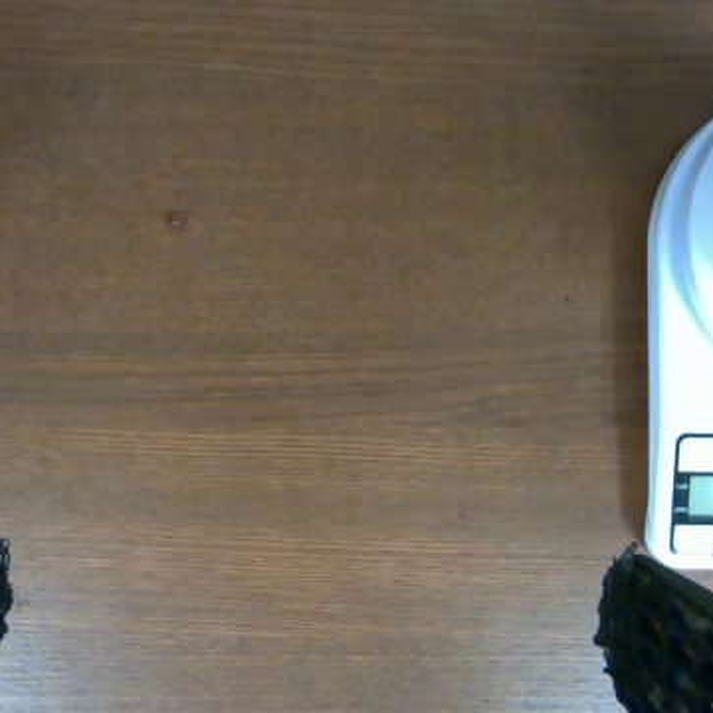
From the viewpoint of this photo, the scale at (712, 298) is 27.5cm away.
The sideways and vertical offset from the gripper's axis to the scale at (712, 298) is 17.1cm to the right and 2.6cm down.
